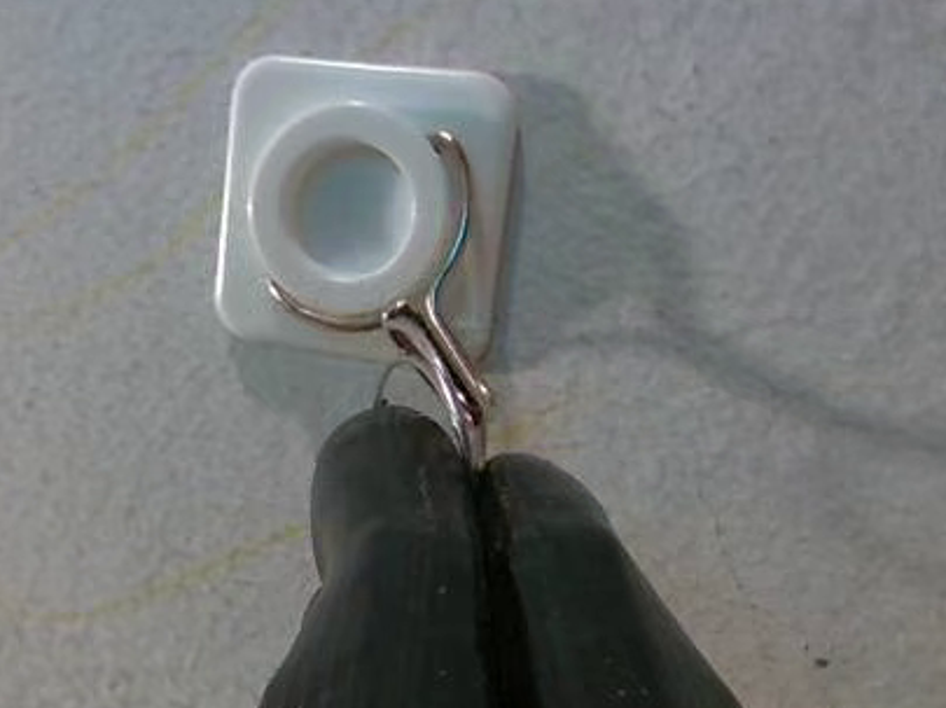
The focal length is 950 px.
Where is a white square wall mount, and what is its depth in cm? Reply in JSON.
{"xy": [337, 204], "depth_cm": 13.9}
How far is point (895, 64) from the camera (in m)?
0.126
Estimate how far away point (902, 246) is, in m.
0.130
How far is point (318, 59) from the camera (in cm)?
14.2
